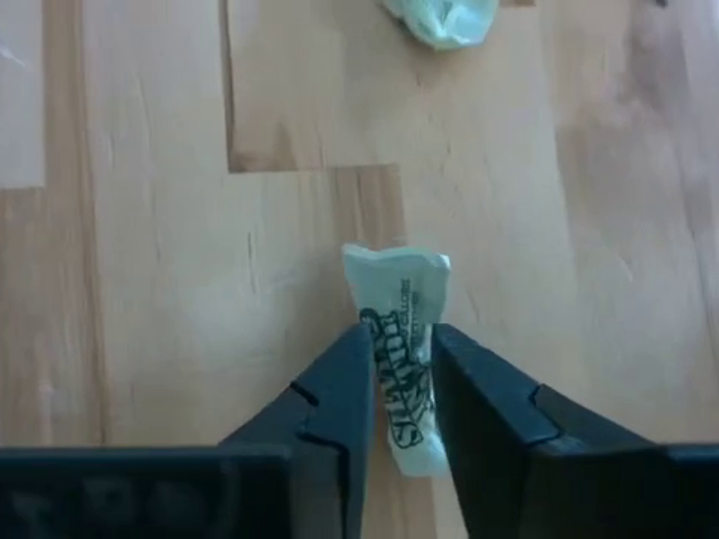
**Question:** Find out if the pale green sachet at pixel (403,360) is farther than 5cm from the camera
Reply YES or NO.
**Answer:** YES.

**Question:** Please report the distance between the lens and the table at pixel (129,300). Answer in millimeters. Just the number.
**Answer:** 116

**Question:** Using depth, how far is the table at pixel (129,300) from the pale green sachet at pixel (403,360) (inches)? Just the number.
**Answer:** 2.6

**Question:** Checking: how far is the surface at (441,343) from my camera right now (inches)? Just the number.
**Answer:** 3.9

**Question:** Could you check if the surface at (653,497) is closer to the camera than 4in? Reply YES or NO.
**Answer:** YES.

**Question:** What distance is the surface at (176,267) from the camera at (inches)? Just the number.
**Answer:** 4.6

